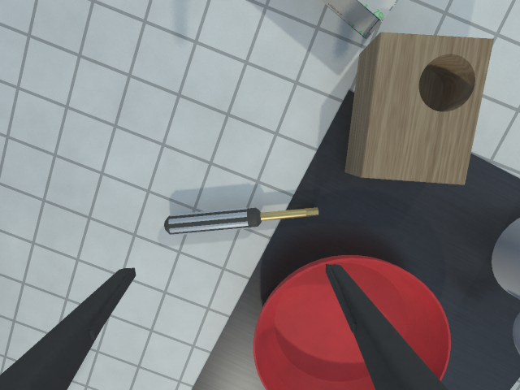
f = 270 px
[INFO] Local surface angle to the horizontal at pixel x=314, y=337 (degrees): 0 degrees
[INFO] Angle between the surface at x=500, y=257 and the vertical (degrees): 0 degrees
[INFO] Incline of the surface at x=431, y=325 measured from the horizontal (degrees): 64 degrees
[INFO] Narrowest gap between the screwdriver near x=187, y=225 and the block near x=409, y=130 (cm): 3.5 cm
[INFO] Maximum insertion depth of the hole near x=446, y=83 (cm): 3.0 cm
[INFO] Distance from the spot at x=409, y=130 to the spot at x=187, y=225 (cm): 16.8 cm
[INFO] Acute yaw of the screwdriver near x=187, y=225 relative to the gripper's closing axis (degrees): 6 degrees
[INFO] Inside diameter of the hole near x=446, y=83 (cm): 3.3 cm
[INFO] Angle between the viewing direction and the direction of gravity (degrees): 10 degrees
